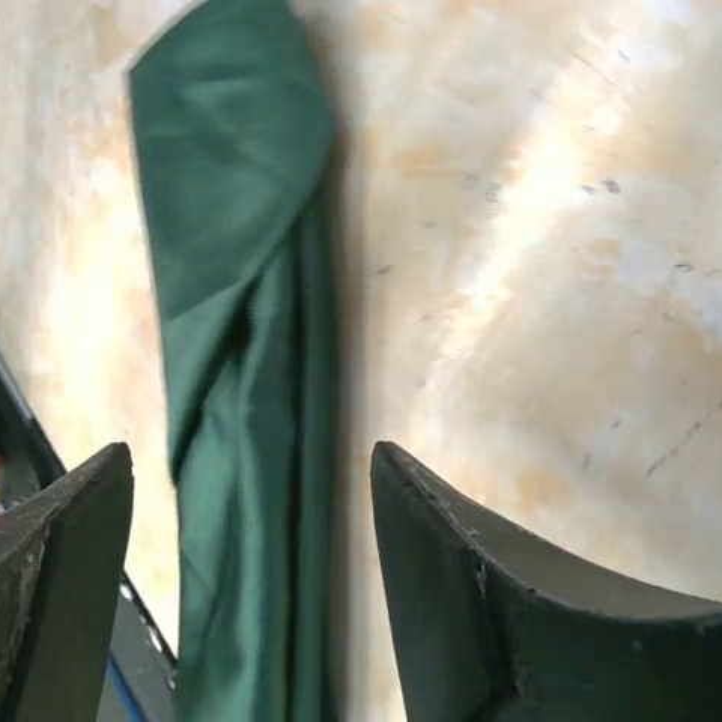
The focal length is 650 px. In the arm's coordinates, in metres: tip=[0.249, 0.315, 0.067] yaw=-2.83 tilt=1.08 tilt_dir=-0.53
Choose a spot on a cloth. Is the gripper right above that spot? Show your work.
Cloth: at (230, 116)
Spot straight below the gripper: (405, 421)
Offset right in the image ≈ -0.051 m
Offset up in the image ≈ 0.087 m
Image right, in the arm's axes = (cos(yaw), sin(yaw)) = (cos(-2.83), sin(-2.83)) = (-0.952, -0.307)
Image up, in the arm's axes = (-sin(yaw), cos(yaw)) = (0.307, -0.952)
Move = offset right × image right + offset up × image up = -0.051 × (-0.952, -0.307) + 0.087 × (0.307, -0.952) = (0.075, -0.067) m
New position = tip + move = (0.249, 0.315) + (0.075, -0.067) = (0.324, 0.248) m
Distance to move = √(0.075² + (-0.067)²) = 0.101 m
Lined up (within 0.02 m)? 0.101 ≥ 0.02, so no
